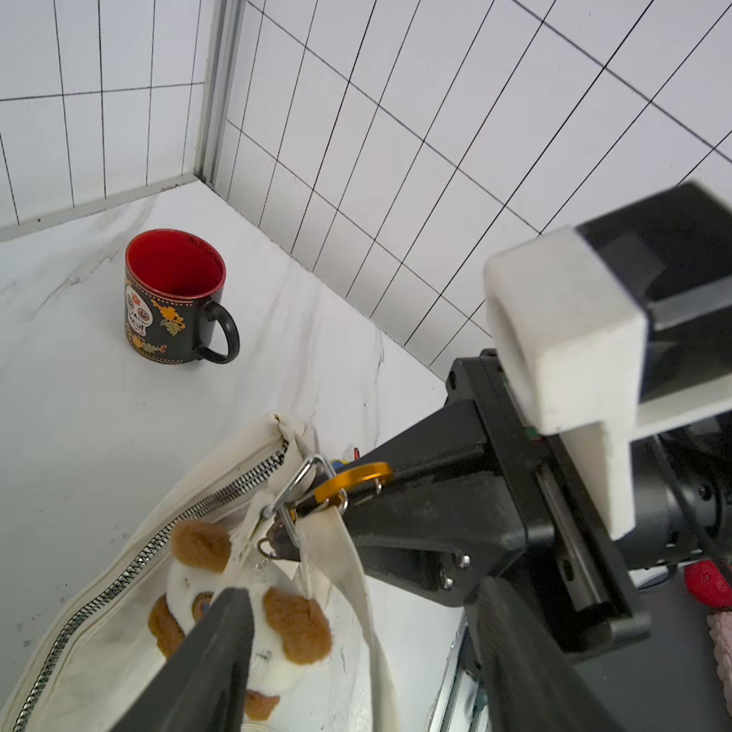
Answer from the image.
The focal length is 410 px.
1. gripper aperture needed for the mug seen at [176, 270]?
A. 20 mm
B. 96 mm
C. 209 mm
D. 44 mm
B
